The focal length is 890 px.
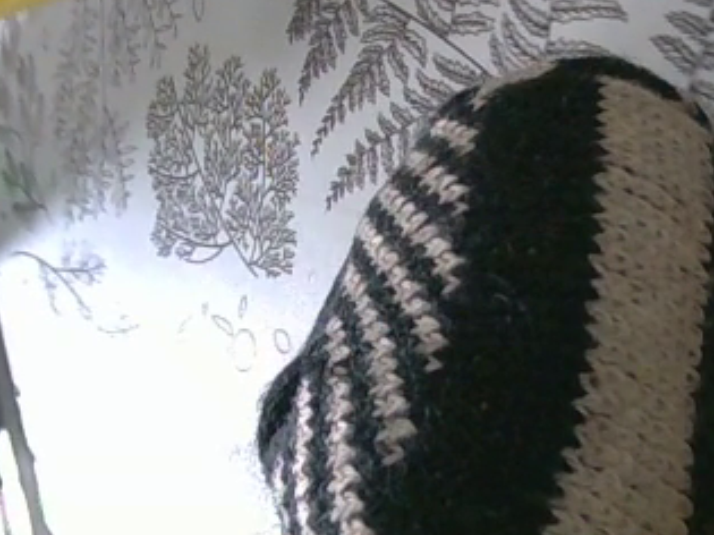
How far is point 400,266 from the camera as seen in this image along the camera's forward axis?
0.249 feet

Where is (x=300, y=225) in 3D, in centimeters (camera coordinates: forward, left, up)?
(18.7, 1.1, 0.9)

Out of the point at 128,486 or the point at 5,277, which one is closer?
the point at 128,486

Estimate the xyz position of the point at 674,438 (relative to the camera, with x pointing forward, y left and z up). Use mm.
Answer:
(62, -23, -12)

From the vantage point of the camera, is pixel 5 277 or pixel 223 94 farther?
pixel 5 277

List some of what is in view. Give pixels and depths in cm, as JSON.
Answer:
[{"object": "black-and-cream striped sock", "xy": [549, 377], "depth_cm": 6.2}]

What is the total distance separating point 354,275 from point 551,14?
0.254 ft

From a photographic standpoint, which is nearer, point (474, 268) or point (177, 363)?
point (474, 268)

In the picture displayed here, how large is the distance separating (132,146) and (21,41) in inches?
3.61

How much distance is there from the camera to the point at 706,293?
6.7 cm

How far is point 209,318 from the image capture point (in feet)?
0.689

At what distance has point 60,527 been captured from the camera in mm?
259

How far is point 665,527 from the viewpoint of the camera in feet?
0.195

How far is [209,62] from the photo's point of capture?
0.219 meters

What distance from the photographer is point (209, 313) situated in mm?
210

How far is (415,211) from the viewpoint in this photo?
79 millimetres

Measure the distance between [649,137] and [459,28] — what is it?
9.0 cm

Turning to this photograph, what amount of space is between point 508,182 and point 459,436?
22 mm
